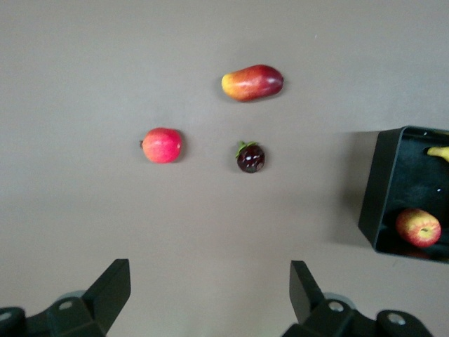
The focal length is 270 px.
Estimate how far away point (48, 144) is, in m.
0.634
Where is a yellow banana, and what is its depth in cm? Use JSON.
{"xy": [437, 151], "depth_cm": 55.1}
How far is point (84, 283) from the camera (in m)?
0.686
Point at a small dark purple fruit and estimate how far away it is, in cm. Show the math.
Position in the image: (250, 156)
Opposite edges: (249, 172), (251, 142)
Size in pixels = √((251 - 249)² + (172 - 142)²) = 30 px
Real size ≈ 6.3 cm
Depth = focal length × real size / size in pixels = 270 × 6.3 / 30 = 56.7 cm
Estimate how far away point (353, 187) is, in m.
0.594
